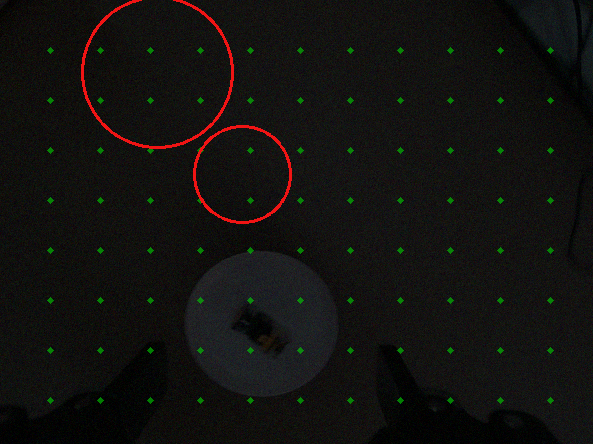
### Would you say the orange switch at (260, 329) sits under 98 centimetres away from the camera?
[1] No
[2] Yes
2

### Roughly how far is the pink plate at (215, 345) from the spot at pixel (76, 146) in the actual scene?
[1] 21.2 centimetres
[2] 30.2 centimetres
2

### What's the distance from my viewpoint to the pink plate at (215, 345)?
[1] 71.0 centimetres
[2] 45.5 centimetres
2

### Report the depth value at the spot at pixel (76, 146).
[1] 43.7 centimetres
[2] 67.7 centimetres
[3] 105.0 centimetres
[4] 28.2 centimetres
1

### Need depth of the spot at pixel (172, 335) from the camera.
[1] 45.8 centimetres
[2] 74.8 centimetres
1

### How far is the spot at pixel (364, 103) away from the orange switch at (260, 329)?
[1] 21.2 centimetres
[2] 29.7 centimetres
2

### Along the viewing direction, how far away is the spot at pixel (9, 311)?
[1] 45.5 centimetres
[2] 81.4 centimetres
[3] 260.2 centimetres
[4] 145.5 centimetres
1

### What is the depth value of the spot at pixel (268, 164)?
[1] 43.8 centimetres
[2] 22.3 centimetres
1

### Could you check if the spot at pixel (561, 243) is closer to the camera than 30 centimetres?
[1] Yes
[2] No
2

